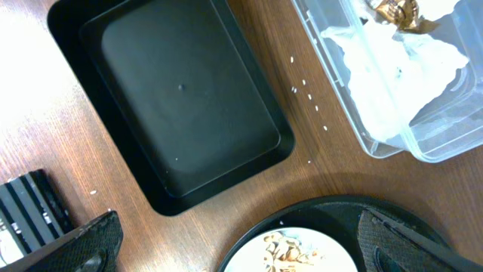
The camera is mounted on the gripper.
From the camera's own point of view, is the gold wrapper toward its right or left?
right
From the wrist camera's view, which side of the gold wrapper faces toward the gripper: right or left?
left
